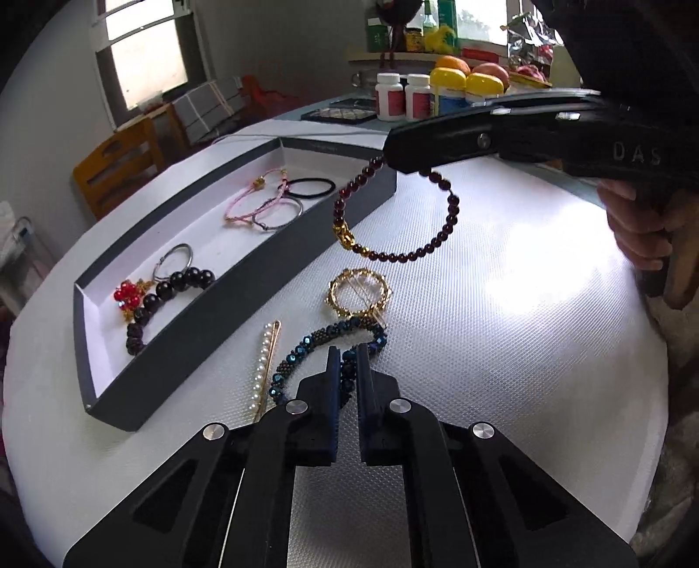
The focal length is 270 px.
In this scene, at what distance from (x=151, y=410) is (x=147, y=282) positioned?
0.413 feet

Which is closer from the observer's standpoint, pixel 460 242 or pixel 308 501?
pixel 308 501

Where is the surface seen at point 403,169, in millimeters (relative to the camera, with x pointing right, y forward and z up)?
(21, 98, 47)

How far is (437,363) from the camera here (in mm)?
132

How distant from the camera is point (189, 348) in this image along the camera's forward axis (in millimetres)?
130

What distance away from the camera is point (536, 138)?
0.181ft

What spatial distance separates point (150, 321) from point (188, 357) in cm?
7.2

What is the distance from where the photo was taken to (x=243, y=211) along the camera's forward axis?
0.808 ft

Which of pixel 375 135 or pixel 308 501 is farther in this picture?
pixel 375 135

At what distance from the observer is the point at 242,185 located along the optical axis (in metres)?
0.281

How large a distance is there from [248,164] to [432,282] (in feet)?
0.808

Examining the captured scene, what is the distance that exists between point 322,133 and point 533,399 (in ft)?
1.440

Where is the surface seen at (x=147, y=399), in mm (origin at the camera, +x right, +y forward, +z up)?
(-118, 115, -65)

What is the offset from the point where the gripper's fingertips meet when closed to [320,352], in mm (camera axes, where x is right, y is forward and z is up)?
(-16, 13, 0)

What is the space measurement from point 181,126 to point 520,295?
3.935 ft

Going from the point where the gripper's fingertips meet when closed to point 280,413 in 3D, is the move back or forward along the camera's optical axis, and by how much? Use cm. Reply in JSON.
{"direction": "back", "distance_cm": 5.8}

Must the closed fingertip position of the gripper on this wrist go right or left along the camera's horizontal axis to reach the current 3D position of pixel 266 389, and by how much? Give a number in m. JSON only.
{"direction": "left", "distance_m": 0.044}

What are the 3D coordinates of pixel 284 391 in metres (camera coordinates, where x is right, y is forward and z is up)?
(-0.034, 0.130, -0.053)

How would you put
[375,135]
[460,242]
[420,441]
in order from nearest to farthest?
[420,441] < [460,242] < [375,135]

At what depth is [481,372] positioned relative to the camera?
0.125 metres

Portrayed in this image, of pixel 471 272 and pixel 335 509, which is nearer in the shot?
pixel 335 509

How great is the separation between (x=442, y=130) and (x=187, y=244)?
0.230 meters

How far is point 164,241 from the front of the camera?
23.1 centimetres

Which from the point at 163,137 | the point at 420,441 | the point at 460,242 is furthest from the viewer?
the point at 163,137

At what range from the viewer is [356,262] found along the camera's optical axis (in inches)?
7.35

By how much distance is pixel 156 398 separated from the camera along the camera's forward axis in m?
0.121

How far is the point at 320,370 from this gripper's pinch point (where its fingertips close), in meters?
0.018
